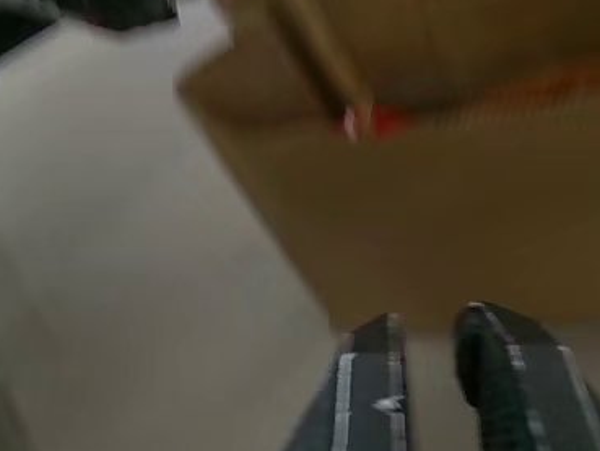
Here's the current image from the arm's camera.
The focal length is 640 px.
Q1. What's the z-distance of the surface at [304, 271] from the camera? [metres]
A1. It's roughly 0.250 m from the lens.

Q2. I need the actual distance from the surface at [504, 383] to the surface at [578, 389], not the on-screen one. [metres]
A2. Roughly 0.008 m.

Q3. What's the camera depth reading for the surface at [369, 409]? [metres]
A3. Its depth is about 0.067 m.

